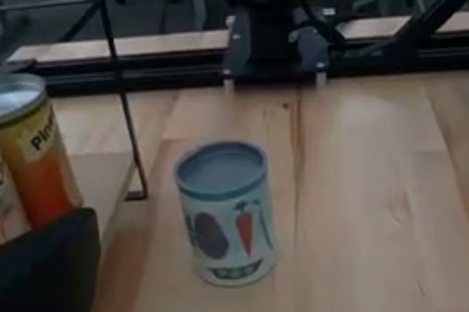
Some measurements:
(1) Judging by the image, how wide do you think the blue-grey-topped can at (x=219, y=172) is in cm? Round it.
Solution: 6 centimeters
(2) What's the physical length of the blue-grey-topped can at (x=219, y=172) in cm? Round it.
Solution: 10 centimeters
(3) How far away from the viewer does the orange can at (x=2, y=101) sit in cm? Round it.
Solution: 38 centimeters
